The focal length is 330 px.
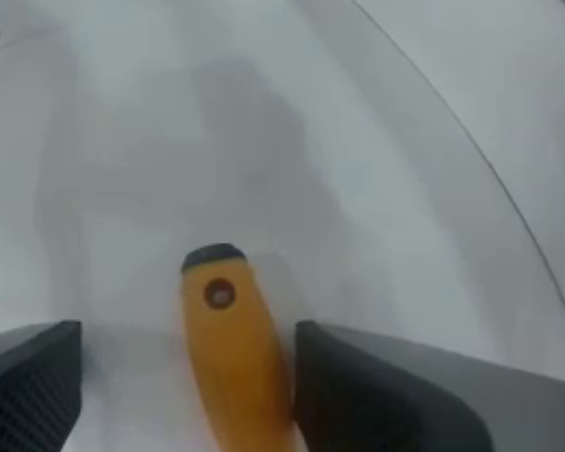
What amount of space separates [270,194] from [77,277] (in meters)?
0.084

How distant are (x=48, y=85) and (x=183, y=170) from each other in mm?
100

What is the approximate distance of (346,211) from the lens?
135mm

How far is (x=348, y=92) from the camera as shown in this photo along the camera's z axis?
158 mm

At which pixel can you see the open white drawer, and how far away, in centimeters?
(155, 105), 14.2 centimeters

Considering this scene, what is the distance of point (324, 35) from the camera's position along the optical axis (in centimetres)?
17.2

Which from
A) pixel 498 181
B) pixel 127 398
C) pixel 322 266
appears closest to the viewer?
pixel 127 398

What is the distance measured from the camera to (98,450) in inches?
3.88

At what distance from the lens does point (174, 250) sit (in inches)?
4.75

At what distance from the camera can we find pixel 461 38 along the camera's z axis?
136 mm

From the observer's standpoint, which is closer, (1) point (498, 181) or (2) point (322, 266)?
(2) point (322, 266)

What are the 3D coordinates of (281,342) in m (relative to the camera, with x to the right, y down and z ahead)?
(0.000, 0.040, 0.115)

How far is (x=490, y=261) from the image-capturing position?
0.442 ft

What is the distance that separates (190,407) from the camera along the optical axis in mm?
103

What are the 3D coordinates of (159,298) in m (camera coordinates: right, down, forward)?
(-0.043, 0.028, 0.114)

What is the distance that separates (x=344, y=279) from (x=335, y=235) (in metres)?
0.017

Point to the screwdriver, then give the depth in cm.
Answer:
(240, 396), 9.7 cm

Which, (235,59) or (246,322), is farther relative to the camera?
(235,59)

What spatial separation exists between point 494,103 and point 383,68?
0.060 m
